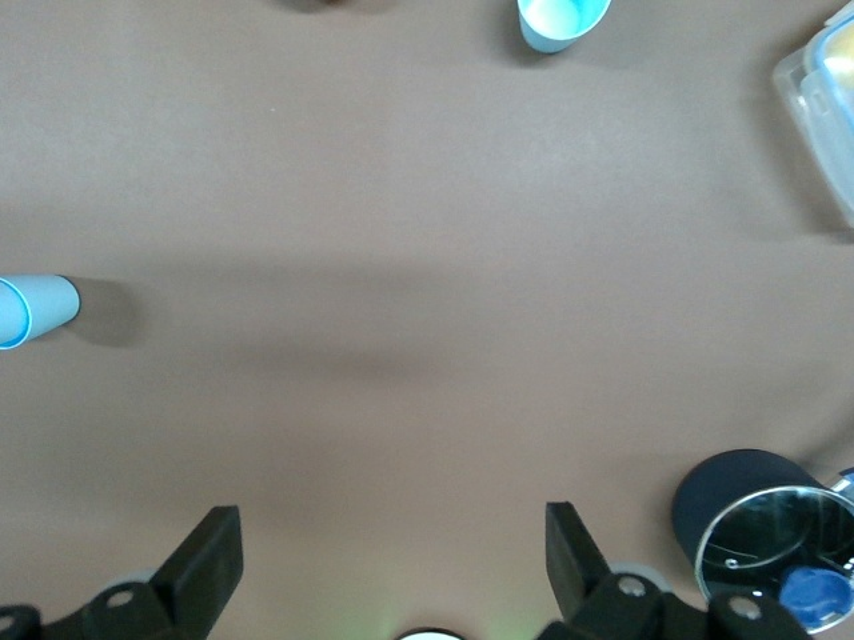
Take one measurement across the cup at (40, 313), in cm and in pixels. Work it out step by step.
Physical size: about 6.5 cm
Edges: (40, 275), (40, 335)
Size in pixels = 335 - 275 = 60 px
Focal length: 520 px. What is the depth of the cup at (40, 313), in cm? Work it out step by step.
Depth = focal length * physical size / size in pixels = 520 * 6.5 / 60 = 56.3 cm
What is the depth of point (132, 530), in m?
0.666
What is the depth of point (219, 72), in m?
0.528
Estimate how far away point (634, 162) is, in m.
0.519
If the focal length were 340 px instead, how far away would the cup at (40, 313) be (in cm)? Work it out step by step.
Depth = focal length * physical size / size in pixels = 340 * 6.5 / 60 = 36.8 cm
